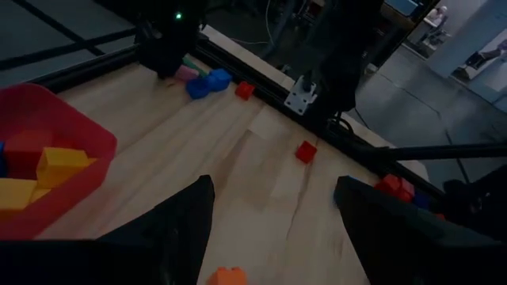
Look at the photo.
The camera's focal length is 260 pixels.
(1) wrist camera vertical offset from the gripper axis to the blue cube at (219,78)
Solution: 0.4 centimetres up relative to the gripper axis.
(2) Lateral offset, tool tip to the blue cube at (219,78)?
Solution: I'd say 8.4 centimetres to the left.
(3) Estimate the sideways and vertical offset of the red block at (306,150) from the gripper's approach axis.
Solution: You'd move 8.8 centimetres to the right and 12.5 centimetres down.
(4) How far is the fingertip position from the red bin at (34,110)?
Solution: I'd put it at 32.0 centimetres.
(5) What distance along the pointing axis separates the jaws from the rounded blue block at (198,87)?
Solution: Looks like 39.4 centimetres.
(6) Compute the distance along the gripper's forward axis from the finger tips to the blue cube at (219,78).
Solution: Approximately 43.3 centimetres.
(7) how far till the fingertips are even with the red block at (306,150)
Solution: That'd be 36.6 centimetres.
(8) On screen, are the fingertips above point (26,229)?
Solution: Yes.
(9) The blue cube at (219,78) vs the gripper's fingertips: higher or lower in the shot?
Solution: In the shot, the blue cube at (219,78) appears higher than the gripper's fingertips.
